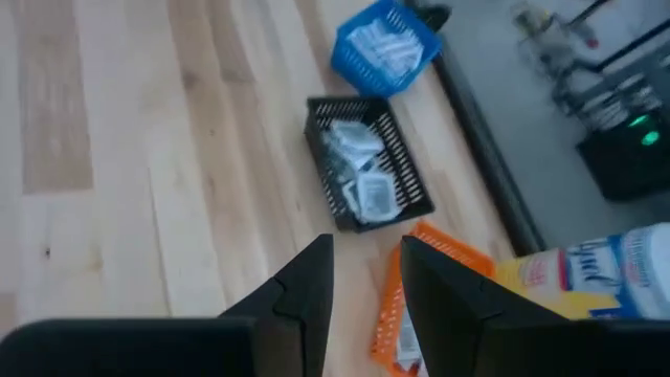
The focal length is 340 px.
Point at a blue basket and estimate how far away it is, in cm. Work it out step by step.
Location: (369, 78)
Edge pixels: (352, 19), (413, 80)
Size in the image = √((413 - 352)² + (80 - 19)²) = 86 px
True size ≈ 11.2 cm
Depth = focal length · true size / size in the image = 340 · 11.2 / 86 = 44.3 cm
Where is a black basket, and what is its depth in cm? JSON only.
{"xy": [369, 110], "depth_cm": 41.8}
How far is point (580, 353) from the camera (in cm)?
3.8
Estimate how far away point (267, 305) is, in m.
0.06
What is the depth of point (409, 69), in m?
0.46
